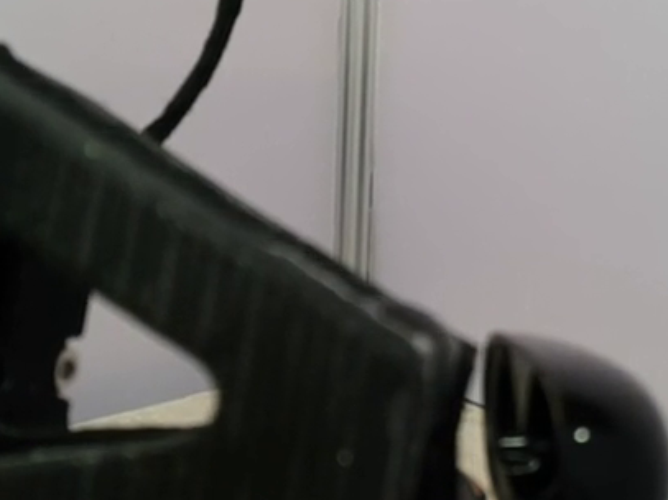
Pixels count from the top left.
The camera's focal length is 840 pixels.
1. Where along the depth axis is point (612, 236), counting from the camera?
Roughly 72.4 centimeters.
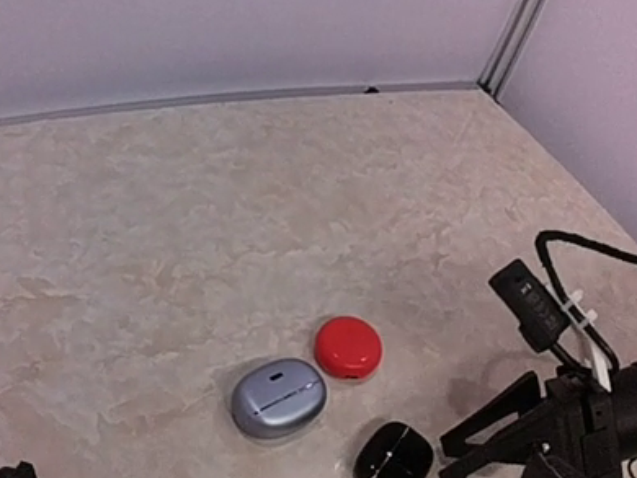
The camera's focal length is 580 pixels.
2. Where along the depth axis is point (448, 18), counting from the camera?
Roughly 74.7 centimeters.
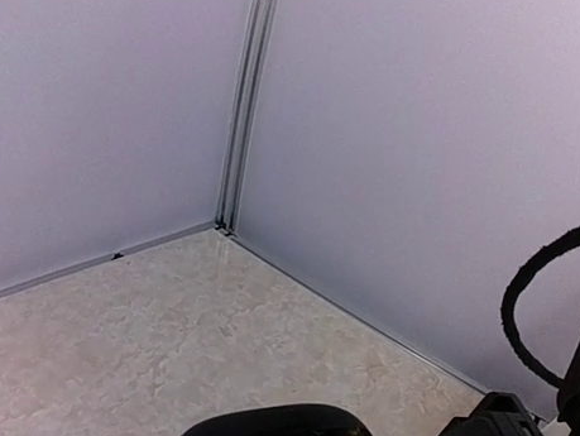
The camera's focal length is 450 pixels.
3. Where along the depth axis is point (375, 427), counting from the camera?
Roughly 47.4 centimeters.
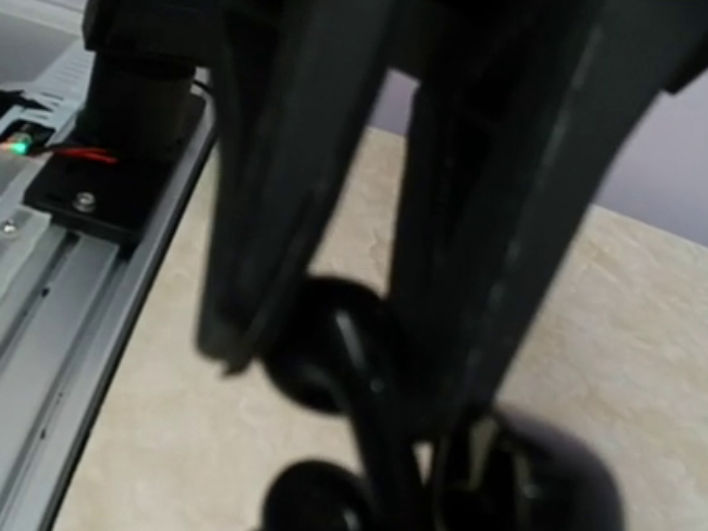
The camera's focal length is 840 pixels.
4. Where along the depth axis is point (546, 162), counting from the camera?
Roughly 8.6 centimeters.
